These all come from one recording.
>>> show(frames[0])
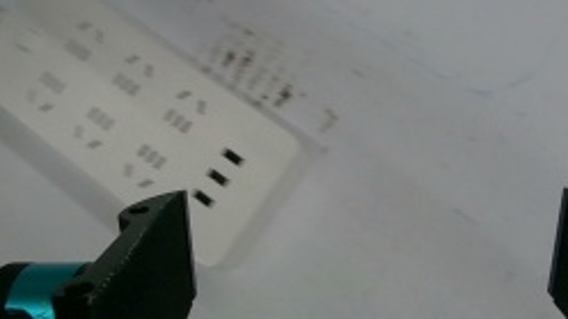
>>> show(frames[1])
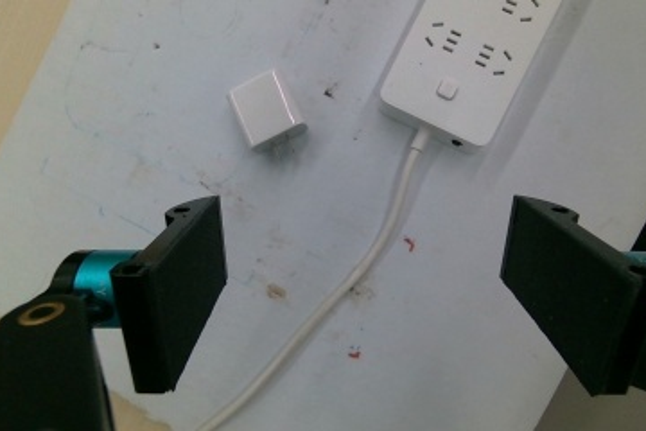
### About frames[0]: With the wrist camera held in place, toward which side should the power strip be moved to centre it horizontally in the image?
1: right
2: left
1

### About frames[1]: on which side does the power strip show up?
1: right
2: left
1

